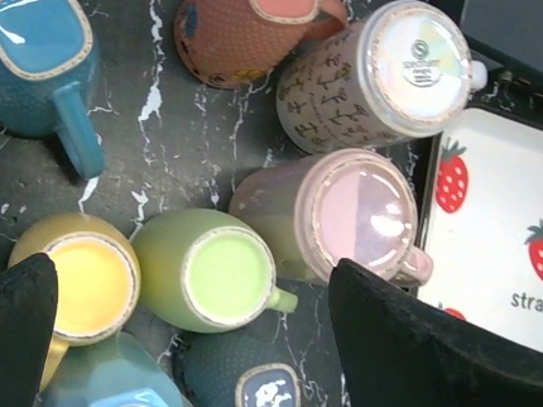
Input: Which way, left or right in the camera's view, would the green mug at pixel (211,273) move if kicked on the side turned away from the lilac mug at pixel (345,218)?
Output: right
Input: If you cropped inward from the left edge of this photo, which would be cut off first, the white patterned mug at pixel (376,71) or the brown mug at pixel (250,8)?
Output: the brown mug
Input: Suppose I flip the picture like a mirror. Where does the brown mug at pixel (250,8) land relative to the lilac mug at pixel (345,218): right or left?
Output: right
Input: After a quarter turn counterclockwise, is the green mug at pixel (211,273) above or below the white patterned mug at pixel (376,71)?
Output: below
Input: Should a planner that only sees the left half of the picture be able to grasp the teal mug at pixel (33,52)?
Output: yes
Input: Which arrow key, left or right, moves a cursor on this image from the yellow mug at pixel (78,281) toward the dark blue mug at pixel (254,393)?
Output: right
